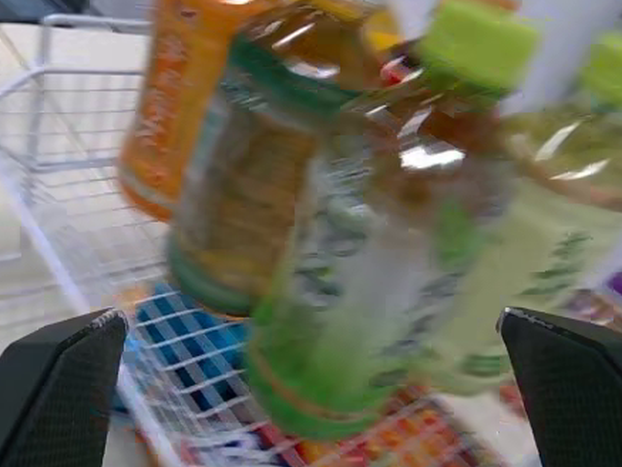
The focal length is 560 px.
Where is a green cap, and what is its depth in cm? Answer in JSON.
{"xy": [476, 40], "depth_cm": 13.7}
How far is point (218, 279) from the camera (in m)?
0.23
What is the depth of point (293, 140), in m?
0.19
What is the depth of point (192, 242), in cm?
22.7
